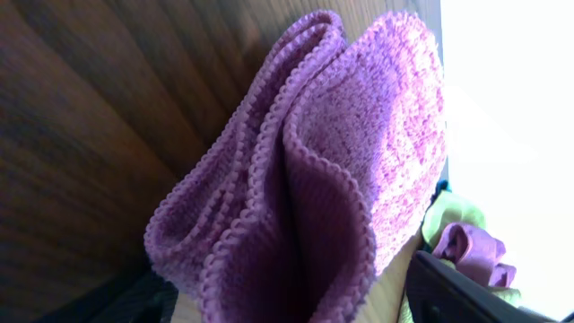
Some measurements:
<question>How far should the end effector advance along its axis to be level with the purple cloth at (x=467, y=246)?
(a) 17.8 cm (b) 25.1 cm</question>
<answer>b</answer>
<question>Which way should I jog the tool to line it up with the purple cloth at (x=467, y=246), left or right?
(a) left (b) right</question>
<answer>b</answer>
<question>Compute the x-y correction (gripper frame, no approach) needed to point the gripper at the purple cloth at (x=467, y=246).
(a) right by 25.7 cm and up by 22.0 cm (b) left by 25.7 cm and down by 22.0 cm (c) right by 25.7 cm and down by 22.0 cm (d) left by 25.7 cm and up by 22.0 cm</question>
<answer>c</answer>
